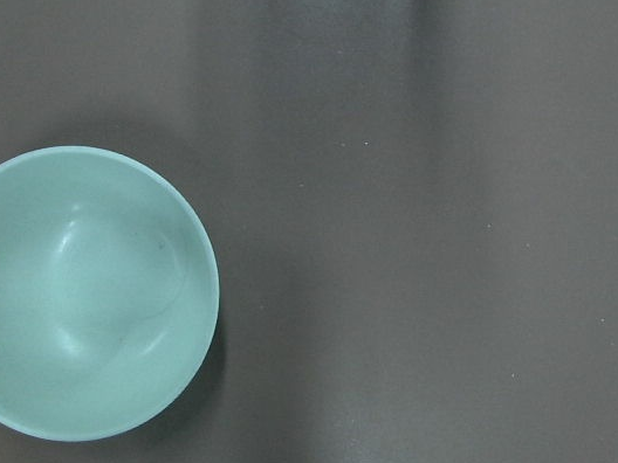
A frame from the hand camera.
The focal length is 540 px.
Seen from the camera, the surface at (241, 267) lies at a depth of 30 cm.
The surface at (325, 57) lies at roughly 30 cm from the camera.
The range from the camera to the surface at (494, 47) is 30 cm.
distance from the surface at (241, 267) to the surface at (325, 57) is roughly 13 cm
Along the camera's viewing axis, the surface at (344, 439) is 30 cm out.
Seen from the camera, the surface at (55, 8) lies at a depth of 31 cm.
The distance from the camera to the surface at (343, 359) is 30 cm.
